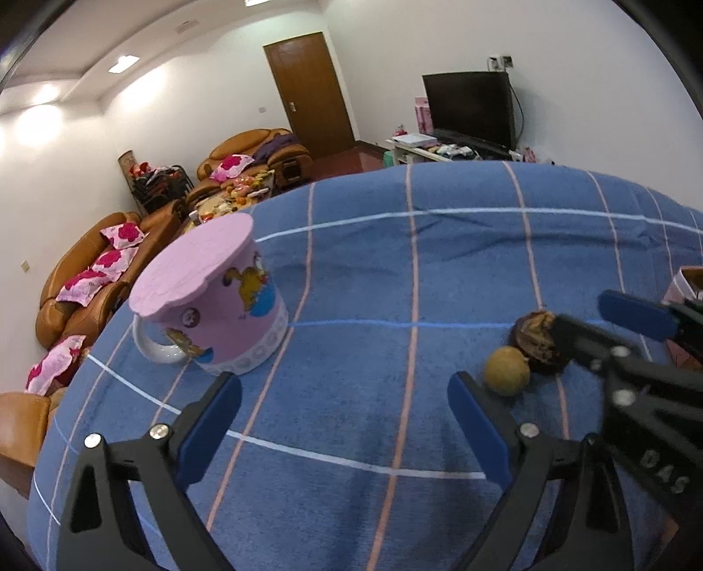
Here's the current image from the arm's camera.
Prompt: What distance separates the pink cartoon mug located at [211, 302] from the camera? Use a full sentence.
Response: Measured from the camera, the pink cartoon mug located at [211, 302] is 13.5 centimeters away.

Prompt: Compare the depth of the blue checked cloth located at [396, 273] and point [507, 439]. Which is farther? Use a full sentence.
Response: Out of the blue checked cloth located at [396, 273] and point [507, 439], the one further from the camera is the blue checked cloth located at [396, 273].

Prompt: What's the distance from my viewpoint to point [501, 194]? Tell me briefly.
Response: The distance between the lens and point [501, 194] is 17.2 centimeters.

Prompt: camera to point [125, 204] longer than camera to point [483, 236]?
Response: yes

Prompt: Does point [493, 114] appear deeper in the image than point [323, 298]?
Response: yes

Prompt: distance from camera to point [464, 218]? Use a full sentence.
Response: From the look of it, point [464, 218] is 18.2 centimeters from the camera.

